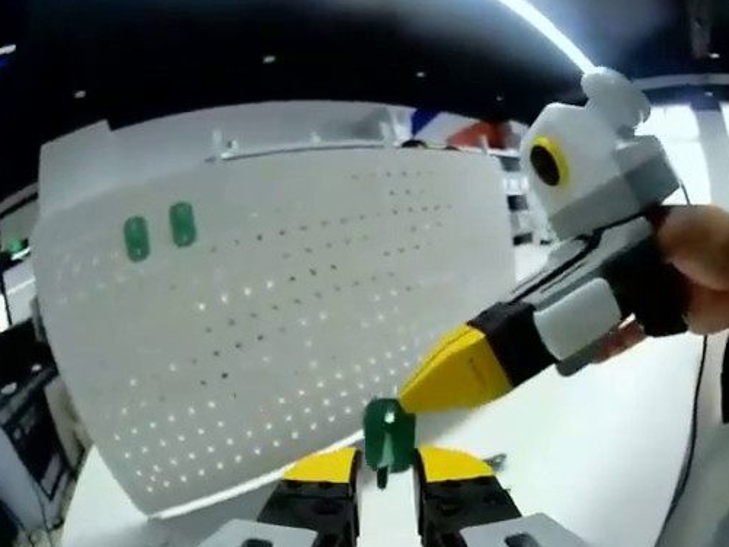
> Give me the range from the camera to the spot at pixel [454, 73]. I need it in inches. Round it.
I'd say 112 inches.
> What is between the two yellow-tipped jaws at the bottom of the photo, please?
A small green piece
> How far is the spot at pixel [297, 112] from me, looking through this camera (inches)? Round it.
Somewhere near 110 inches.
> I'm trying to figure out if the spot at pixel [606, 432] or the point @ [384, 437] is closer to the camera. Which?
It looks like the point @ [384, 437] is nearer.
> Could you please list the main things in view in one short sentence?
There is a white perforated board, a white table, some green pieces, yellow-tipped gripper jaws and a handheld device with a yellow tip.
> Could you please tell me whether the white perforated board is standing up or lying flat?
Standing upright
